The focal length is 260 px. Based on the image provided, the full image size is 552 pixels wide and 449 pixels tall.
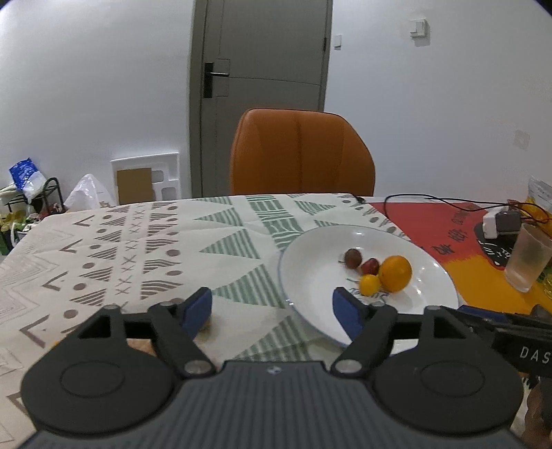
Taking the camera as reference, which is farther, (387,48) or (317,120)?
(387,48)

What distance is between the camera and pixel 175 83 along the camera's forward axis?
1.242 m

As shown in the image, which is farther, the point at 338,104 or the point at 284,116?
the point at 338,104

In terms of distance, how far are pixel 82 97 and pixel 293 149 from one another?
1389 millimetres

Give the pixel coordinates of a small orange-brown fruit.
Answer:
[206,325]

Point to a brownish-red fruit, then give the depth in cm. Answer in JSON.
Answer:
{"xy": [353, 257], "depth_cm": 29.8}

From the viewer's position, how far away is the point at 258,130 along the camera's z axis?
64.6 cm

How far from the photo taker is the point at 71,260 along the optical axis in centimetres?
27.2

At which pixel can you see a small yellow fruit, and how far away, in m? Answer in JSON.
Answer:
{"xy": [370, 284], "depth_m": 0.248}

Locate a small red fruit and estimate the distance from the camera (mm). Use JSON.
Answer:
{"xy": [370, 265], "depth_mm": 268}

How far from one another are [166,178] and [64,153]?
2.493 feet

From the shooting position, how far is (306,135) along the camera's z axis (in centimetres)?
73.3

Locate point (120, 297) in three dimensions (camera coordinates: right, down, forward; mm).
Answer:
(-160, 70, 228)

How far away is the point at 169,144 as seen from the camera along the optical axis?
4.636ft

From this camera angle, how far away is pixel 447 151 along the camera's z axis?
0.732 metres

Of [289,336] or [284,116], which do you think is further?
[284,116]

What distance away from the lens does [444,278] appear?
0.247 metres

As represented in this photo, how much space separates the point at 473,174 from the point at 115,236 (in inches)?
37.84

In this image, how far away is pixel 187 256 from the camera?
30.5 centimetres

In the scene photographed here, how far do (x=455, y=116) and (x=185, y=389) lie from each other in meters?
0.986

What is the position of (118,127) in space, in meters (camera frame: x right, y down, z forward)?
(-0.941, -0.623, 1.257)

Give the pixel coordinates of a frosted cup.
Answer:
(528, 259)

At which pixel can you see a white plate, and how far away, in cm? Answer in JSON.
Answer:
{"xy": [311, 276], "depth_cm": 28.1}
